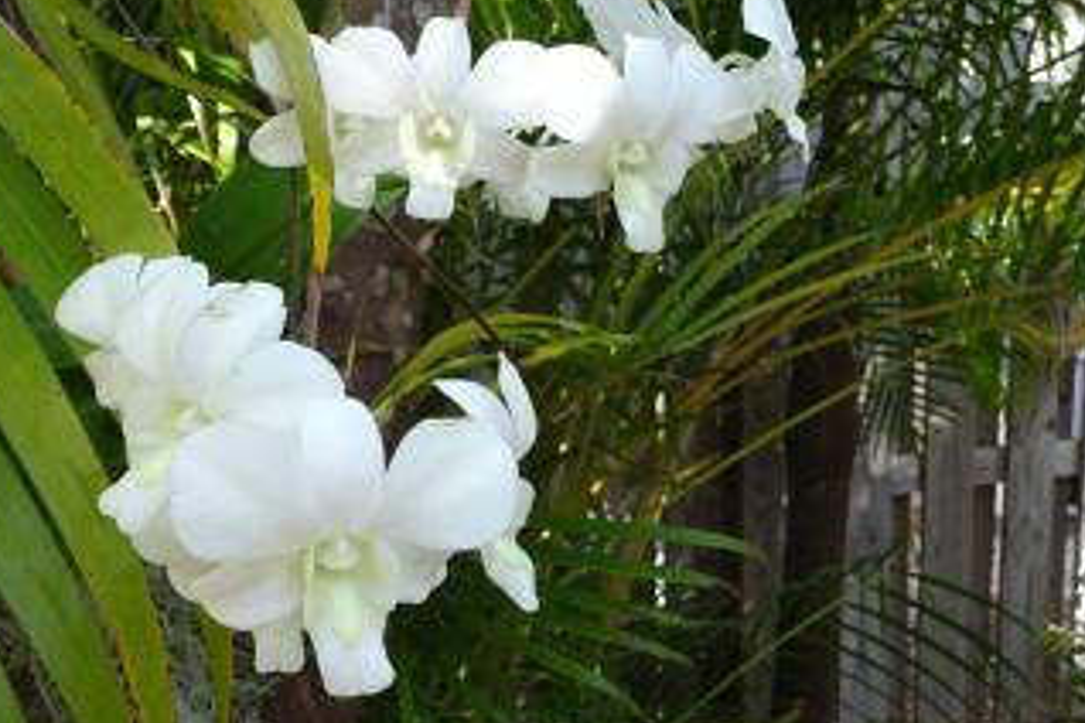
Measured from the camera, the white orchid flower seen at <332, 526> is 0.585 m away.
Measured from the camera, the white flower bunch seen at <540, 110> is 0.673 m away.
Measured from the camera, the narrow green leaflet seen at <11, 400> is 0.601 m away.
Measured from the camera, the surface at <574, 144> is 0.681 m away.
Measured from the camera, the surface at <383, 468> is 0.588 m away.
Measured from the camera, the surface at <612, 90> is 0.673 m away.
